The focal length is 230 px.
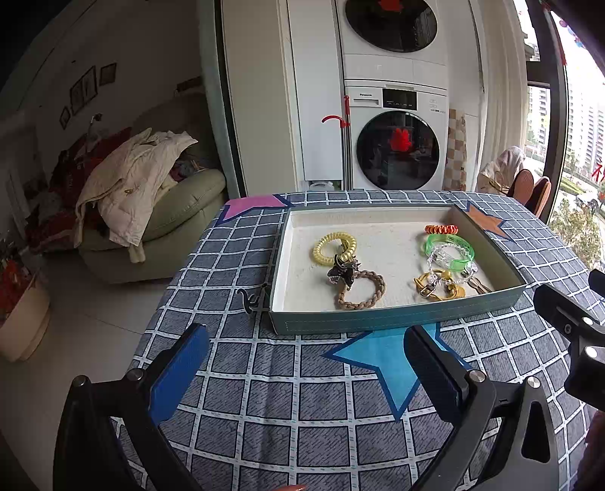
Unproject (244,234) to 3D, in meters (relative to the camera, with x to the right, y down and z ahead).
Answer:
(-0.103, -0.041, 0.386)

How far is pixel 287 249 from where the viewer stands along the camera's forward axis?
308mm

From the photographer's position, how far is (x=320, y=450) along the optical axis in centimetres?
12.7

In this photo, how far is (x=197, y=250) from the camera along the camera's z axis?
1.166 feet

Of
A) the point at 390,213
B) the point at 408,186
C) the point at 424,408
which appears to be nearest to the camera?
the point at 424,408

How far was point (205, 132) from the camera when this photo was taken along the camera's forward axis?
1031 mm

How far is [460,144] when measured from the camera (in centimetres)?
108.2

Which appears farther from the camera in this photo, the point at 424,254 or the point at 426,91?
the point at 426,91

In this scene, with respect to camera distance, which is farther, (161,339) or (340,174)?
(340,174)

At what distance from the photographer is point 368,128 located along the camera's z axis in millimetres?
1091

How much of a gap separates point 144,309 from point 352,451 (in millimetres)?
1227

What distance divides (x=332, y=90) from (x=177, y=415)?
1.376 m

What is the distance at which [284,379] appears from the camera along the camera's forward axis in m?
0.179

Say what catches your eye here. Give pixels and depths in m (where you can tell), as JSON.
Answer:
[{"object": "tablecloth", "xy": [265, 397], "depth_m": 0.167}, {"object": "clear bead bracelet", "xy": [450, 264]}, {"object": "yellow coil hair tie", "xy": [335, 247]}, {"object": "orange coil tie", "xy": [441, 229]}, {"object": "gold keychain", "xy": [439, 289], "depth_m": 0.238}, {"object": "braided brown band", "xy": [361, 291]}]

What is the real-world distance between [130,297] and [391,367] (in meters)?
1.394

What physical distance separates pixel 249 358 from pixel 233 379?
0.084ft

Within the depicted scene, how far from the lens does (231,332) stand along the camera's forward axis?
0.740 feet

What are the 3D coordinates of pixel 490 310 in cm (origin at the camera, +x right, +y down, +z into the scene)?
(21.0, 5.9, 19.8)
